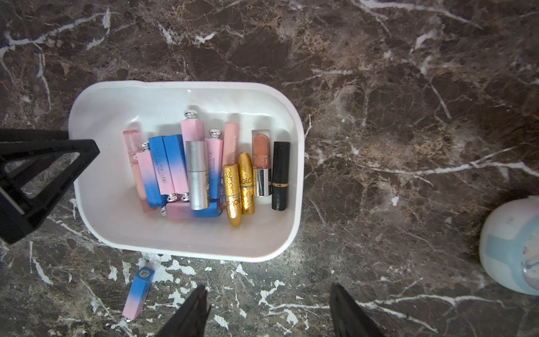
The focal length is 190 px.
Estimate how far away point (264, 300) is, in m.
0.275
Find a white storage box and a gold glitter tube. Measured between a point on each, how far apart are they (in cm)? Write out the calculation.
White storage box: pixel (113, 107), depth: about 21.8 cm
Gold glitter tube: pixel (231, 178), depth: about 22.3 cm
Gap across the image: about 15.6 cm
Depth gap = 22.3 - 21.8 = 0.5 cm
Straight-line distance = sqrt(gap across the image^2 + depth gap^2) = sqrt(15.6^2 + 0.5^2) = 15.6 cm
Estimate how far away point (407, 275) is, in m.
0.248
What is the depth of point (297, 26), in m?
0.220
